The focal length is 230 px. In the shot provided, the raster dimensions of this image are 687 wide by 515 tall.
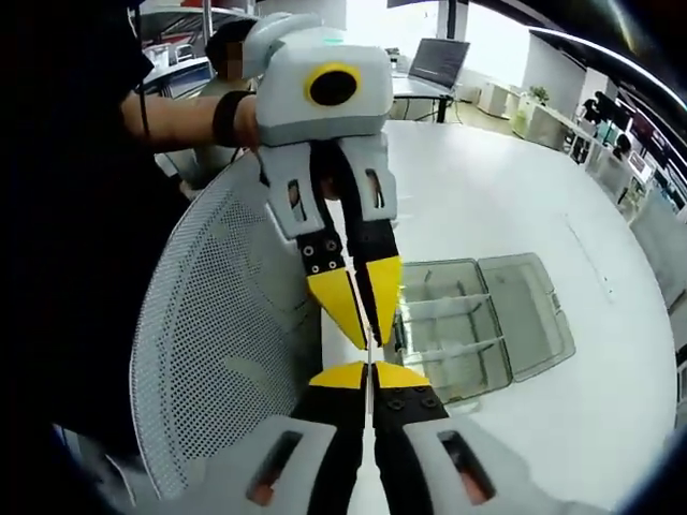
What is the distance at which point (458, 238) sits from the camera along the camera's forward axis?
34.4 centimetres

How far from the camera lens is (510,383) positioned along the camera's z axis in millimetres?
169

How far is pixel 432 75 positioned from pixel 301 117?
0.923 meters

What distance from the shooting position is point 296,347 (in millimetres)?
250

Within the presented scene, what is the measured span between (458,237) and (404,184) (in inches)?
6.33

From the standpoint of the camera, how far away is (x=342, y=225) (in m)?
0.358

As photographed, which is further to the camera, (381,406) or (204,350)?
(204,350)

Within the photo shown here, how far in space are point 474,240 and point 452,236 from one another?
4.1 centimetres

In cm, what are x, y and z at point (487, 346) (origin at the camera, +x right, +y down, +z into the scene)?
(14.3, 9.7, 21.3)

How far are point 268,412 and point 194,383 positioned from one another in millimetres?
82

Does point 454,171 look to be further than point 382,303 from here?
Yes

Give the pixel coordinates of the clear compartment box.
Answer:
(482,322)

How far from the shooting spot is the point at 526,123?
8.072ft

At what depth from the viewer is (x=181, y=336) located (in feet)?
0.444

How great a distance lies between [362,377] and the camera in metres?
0.089

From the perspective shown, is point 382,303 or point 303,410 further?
point 382,303

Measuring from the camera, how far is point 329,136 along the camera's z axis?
0.394 feet

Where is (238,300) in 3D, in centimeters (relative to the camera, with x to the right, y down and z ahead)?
(-12.4, 4.1, 20.2)
